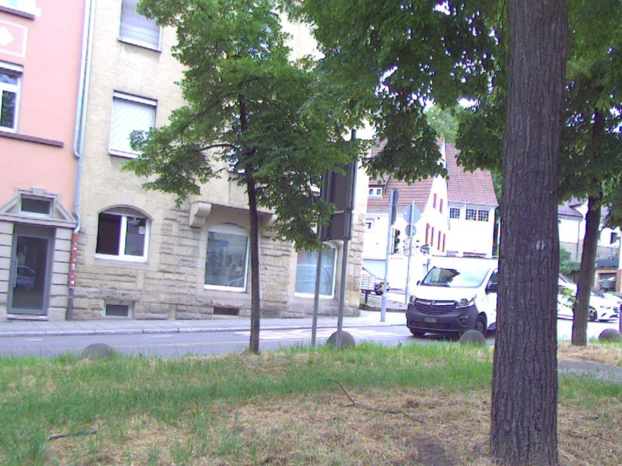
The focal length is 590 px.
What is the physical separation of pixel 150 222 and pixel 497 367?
1524 cm

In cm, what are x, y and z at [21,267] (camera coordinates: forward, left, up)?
(1625, 805, -93)

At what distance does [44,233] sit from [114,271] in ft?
7.02

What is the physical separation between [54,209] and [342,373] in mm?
12704

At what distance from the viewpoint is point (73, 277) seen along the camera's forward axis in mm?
16600

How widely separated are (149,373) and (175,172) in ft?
9.29

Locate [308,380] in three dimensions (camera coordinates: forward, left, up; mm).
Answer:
(5994, 26, -1462)

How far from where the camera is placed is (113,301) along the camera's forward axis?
17392 mm

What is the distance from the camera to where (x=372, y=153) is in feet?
20.3

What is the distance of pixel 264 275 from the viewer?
1972 centimetres

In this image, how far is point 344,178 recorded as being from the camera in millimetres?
9629

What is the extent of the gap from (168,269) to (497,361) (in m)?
15.2

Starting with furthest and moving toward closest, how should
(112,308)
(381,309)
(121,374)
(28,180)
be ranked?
1. (381,309)
2. (112,308)
3. (28,180)
4. (121,374)

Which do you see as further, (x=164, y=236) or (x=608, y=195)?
(x=164, y=236)

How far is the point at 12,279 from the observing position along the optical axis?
1609 centimetres

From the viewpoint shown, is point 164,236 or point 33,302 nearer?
point 33,302

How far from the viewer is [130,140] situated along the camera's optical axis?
7.94 metres

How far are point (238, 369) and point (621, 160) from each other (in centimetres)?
875

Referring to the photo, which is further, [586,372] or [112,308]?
[112,308]

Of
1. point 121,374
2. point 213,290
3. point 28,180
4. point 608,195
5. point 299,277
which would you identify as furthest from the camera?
point 299,277

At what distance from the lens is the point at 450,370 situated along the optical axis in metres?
6.92

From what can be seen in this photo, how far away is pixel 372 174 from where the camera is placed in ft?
20.7

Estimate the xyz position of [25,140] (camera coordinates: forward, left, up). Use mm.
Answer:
(16201, 7785, 2404)
